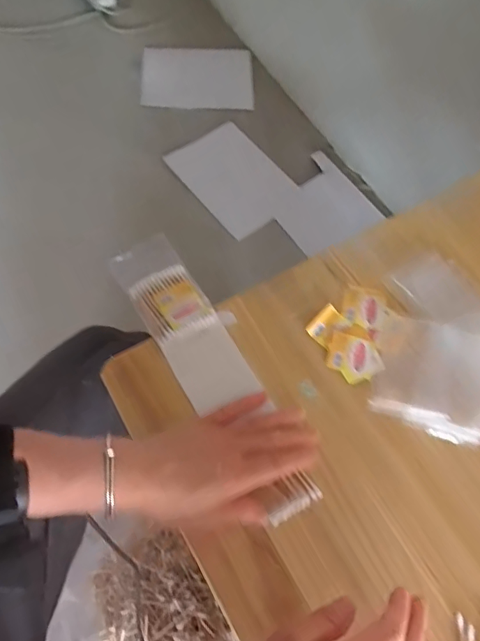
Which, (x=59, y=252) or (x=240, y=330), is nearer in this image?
(x=240, y=330)

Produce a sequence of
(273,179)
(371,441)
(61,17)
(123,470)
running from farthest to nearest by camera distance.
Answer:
(61,17), (273,179), (371,441), (123,470)

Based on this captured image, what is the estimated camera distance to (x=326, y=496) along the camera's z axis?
1.370 ft

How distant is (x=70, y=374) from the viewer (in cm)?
48.7

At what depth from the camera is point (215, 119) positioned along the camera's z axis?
50.08 inches

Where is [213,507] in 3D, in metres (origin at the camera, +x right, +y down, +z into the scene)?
(-0.020, 0.142, 0.371)

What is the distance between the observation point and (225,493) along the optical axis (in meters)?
0.371

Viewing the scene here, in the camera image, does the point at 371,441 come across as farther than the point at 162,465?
Yes

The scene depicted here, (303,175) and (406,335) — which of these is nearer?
(406,335)

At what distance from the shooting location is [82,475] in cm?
33.9

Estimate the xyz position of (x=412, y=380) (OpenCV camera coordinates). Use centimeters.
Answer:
(16.2, 5.7, 45.9)

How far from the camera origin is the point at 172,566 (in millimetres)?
679

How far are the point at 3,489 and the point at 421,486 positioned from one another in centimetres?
33.0

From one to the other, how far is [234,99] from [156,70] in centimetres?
21.6

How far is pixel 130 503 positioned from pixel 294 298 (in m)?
0.241

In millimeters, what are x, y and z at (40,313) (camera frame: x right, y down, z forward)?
(-535, -20, 1307)

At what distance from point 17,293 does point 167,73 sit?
0.699 m

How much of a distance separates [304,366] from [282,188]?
0.798m

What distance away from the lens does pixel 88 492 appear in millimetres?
339

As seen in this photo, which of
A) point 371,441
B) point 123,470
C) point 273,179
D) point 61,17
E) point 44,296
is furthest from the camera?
point 61,17

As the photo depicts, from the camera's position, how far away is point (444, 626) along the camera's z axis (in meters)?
0.383

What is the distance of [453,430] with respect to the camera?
1.443 ft

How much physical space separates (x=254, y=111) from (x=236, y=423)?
3.579 ft
